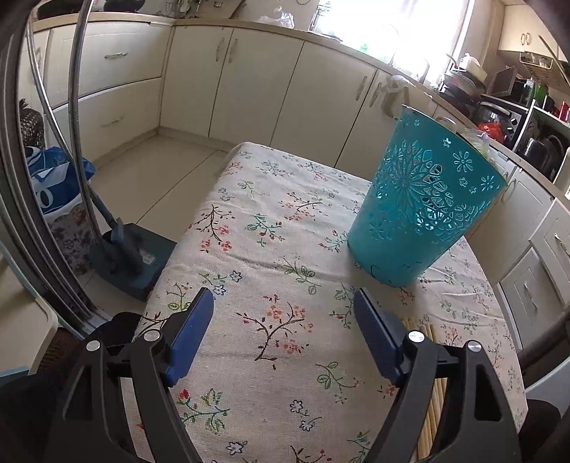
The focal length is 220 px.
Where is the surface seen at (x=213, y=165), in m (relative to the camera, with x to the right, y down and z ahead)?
(-0.381, -0.355, 1.116)

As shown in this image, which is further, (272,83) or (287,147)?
(287,147)

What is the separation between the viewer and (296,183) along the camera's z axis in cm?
30.8

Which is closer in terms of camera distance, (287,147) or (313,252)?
(313,252)

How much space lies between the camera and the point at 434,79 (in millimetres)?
1098

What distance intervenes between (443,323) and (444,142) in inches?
7.85

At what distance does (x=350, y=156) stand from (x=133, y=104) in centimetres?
122.0

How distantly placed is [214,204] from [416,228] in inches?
7.62

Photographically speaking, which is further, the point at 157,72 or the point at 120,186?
the point at 157,72

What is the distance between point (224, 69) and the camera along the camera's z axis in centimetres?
91.5

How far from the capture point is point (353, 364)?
141 millimetres

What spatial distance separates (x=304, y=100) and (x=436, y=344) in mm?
1156

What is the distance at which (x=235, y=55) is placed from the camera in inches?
33.94

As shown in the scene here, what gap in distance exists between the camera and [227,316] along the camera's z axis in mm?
142

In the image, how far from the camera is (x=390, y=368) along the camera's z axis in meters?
0.066

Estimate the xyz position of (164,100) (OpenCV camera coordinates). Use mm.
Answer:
(-730, -797, 1045)

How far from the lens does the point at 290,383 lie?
11.9 cm

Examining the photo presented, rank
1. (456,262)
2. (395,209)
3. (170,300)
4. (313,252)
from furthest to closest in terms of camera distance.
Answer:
(456,262) > (313,252) > (395,209) > (170,300)

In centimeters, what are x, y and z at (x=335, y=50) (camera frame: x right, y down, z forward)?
(24.5, -86.3, 78.6)

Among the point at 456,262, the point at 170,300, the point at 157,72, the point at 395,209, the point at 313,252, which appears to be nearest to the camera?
the point at 170,300

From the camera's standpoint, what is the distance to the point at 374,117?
965mm

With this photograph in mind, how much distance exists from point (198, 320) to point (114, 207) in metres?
0.896

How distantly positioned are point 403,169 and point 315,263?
117 millimetres
